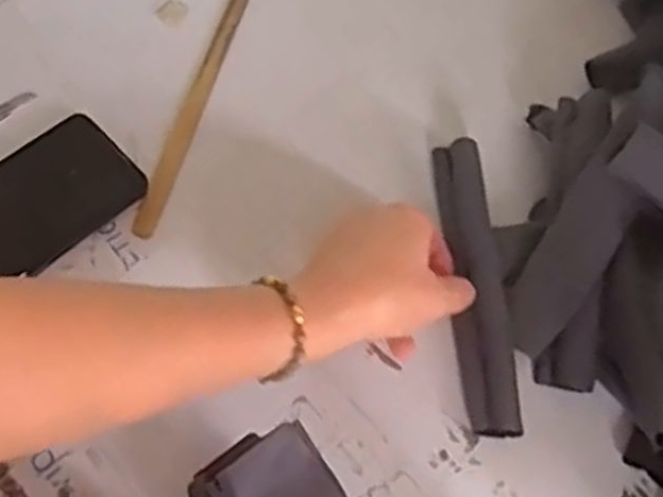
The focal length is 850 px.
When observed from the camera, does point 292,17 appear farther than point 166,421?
Yes

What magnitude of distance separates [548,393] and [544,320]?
0.04 m

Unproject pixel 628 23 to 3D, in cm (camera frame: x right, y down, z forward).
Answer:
(22.4, -17.3, 66.9)

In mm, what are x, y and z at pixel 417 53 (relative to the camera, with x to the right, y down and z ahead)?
(61, -141, 615)

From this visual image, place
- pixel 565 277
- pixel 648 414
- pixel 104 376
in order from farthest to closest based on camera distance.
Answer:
pixel 565 277
pixel 648 414
pixel 104 376

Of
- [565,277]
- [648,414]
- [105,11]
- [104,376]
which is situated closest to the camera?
[104,376]

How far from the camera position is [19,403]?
1.190 feet

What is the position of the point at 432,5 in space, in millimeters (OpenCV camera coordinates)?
(76, -182, 637)

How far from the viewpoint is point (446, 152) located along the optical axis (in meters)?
0.59

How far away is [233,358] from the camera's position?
418mm

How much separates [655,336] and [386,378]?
0.492 feet

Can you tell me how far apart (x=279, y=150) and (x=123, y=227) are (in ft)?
0.39

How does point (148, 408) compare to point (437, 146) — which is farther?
point (437, 146)

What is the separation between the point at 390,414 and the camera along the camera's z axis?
0.53 meters

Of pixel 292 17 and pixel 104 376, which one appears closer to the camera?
pixel 104 376

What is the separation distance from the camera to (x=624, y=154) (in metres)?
0.53

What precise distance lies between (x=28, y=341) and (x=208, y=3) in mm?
349

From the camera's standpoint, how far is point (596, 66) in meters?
0.63

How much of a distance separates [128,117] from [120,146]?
2.3 centimetres

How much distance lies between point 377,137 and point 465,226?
8.4cm

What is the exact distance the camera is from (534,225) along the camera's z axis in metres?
0.57

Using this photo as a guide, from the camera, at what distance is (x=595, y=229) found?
21.36 inches

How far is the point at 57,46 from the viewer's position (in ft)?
1.93
